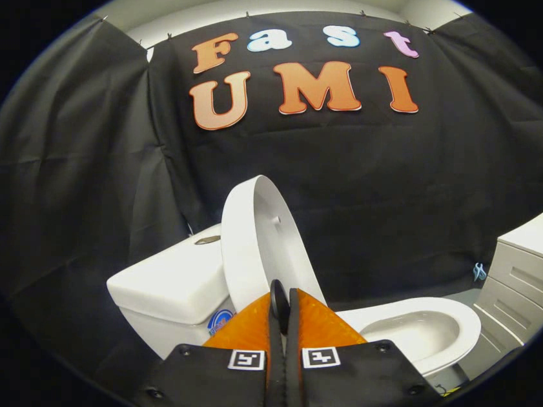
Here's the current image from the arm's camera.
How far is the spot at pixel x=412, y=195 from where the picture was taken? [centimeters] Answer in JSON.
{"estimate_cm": 85.4}
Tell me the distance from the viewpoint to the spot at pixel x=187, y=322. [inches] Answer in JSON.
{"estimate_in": 6.4}
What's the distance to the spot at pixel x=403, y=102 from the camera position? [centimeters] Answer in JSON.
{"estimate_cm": 77.5}
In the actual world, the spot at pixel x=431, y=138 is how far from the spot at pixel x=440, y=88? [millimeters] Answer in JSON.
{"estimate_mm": 393}
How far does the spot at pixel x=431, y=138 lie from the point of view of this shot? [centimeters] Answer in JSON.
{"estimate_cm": 78.3}
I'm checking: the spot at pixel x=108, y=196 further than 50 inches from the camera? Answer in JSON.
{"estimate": false}
